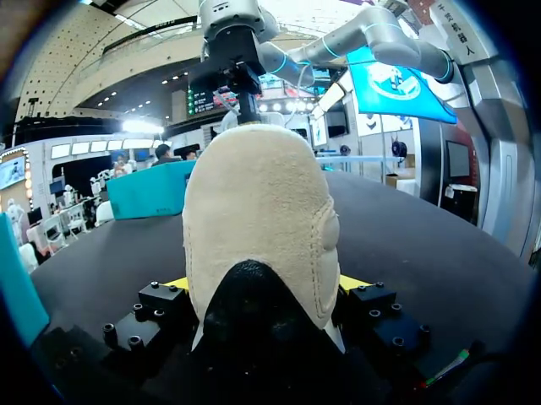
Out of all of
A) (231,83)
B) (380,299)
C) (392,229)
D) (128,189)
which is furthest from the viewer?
(128,189)

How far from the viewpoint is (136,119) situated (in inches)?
178.14

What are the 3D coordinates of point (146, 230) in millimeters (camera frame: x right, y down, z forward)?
(-276, 54, 334)

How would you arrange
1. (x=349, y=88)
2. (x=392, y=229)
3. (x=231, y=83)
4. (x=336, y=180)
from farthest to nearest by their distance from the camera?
(x=349, y=88) → (x=336, y=180) → (x=392, y=229) → (x=231, y=83)

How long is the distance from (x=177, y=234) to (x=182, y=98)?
7.136m

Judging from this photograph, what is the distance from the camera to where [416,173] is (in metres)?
1.398

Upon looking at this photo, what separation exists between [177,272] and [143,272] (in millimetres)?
55

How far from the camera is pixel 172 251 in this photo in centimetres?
24.1

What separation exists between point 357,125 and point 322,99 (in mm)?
1521

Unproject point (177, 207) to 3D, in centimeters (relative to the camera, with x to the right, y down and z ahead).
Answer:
(-24.8, 0.1, 43.9)

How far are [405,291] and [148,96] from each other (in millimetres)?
7278

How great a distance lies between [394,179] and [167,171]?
2.086 m

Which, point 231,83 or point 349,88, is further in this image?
point 349,88

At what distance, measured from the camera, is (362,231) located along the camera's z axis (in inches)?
9.39

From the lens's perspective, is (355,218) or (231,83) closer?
(231,83)

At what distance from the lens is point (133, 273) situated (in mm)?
177

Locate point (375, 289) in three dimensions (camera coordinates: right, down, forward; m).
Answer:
(0.052, 0.040, 0.068)

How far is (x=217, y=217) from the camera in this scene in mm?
62

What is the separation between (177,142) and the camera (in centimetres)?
587.0

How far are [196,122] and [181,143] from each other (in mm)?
988

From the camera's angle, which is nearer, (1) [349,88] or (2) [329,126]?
(1) [349,88]

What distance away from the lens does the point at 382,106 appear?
1.036 meters

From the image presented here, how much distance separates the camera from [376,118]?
326.7 cm
